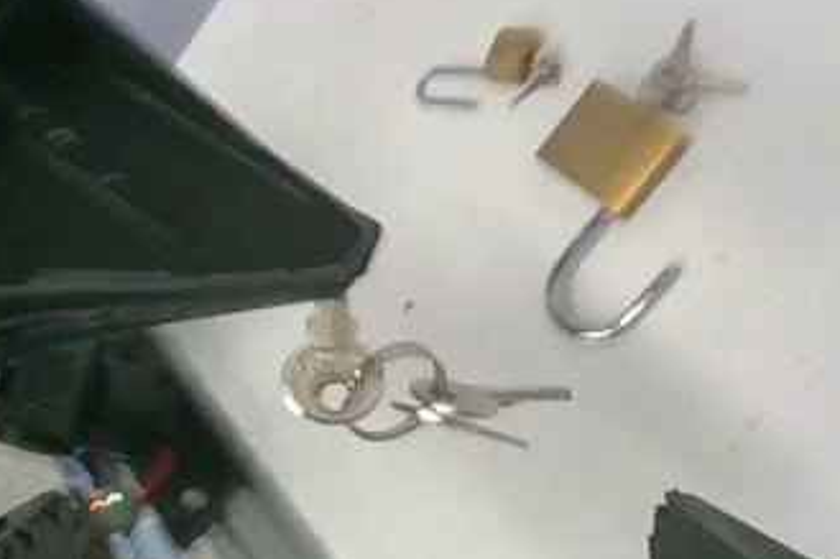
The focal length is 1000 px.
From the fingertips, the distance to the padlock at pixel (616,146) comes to 39.7 centimetres.
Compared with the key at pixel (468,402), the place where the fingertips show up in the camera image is lower.
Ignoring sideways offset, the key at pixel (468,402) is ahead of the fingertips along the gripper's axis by 25.2 centimetres.
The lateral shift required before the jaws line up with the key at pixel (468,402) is 4.8 centimetres right.
